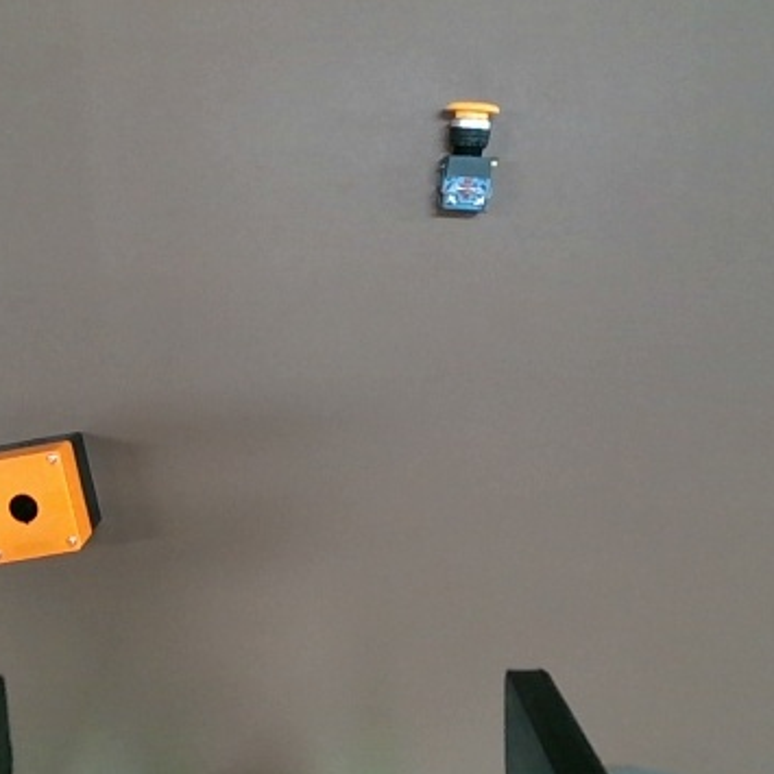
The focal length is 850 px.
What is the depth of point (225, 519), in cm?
68.4
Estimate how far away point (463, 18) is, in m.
0.62
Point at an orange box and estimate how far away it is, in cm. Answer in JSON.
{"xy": [29, 487], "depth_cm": 61.6}
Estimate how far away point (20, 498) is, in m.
0.62
